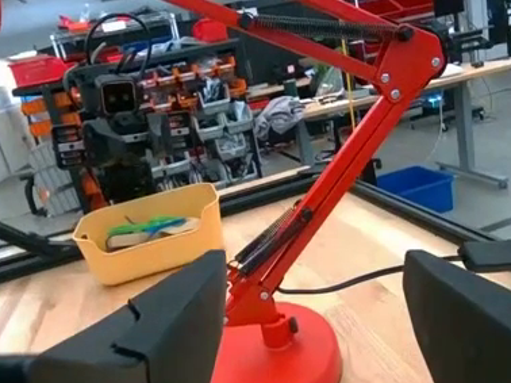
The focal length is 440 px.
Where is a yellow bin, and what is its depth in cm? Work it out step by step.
Position in the image: (120, 265)
Endpoints: (83, 254), (220, 215)
Size in pixels = sqrt((220 - 83)^2 + (254 - 215)^2) = 142 px
Real size ≈ 18.4 cm
Distance from the camera = focal length * real size / size in pixels = 440 * 18.4 / 142 = 57.0 cm
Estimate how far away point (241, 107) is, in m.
2.266
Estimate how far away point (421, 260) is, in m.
0.098
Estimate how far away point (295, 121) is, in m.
2.306
